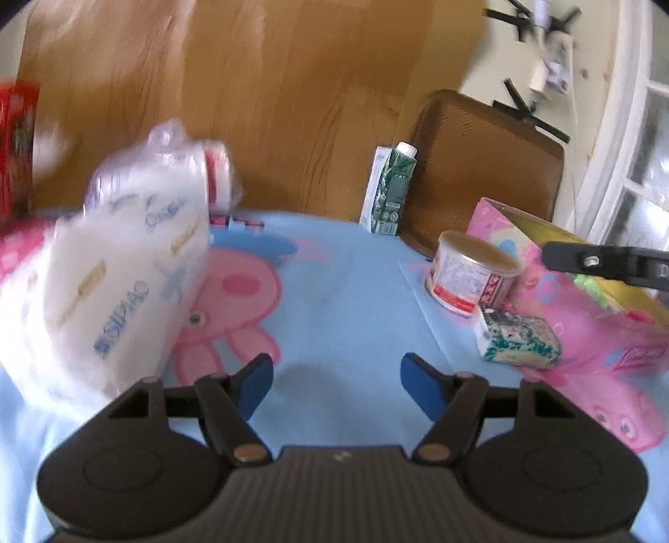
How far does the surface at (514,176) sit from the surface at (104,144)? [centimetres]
roughly 67.4cm

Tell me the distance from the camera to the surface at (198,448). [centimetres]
roughly 5.6cm

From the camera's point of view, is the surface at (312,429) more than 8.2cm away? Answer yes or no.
yes

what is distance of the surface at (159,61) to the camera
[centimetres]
roughly 28.7cm

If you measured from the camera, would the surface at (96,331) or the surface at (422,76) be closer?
the surface at (96,331)

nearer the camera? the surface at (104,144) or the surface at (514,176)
the surface at (104,144)

